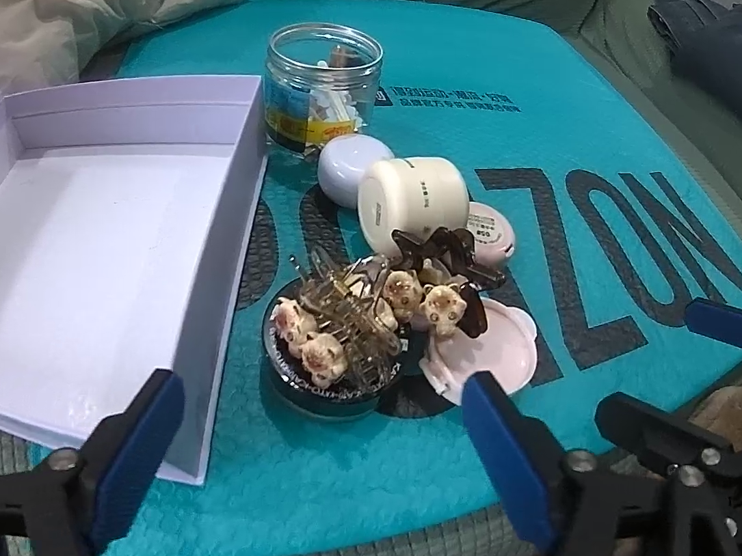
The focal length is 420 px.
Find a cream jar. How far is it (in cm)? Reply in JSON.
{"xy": [412, 201], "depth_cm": 19.8}
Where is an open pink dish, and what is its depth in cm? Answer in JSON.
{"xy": [481, 358], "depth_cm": 18.9}
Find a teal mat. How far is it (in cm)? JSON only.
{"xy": [576, 160], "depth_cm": 33.7}
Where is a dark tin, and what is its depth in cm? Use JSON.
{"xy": [323, 403], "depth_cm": 15.9}
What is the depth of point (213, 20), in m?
0.445
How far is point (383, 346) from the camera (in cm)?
15.8
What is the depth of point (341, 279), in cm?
16.2
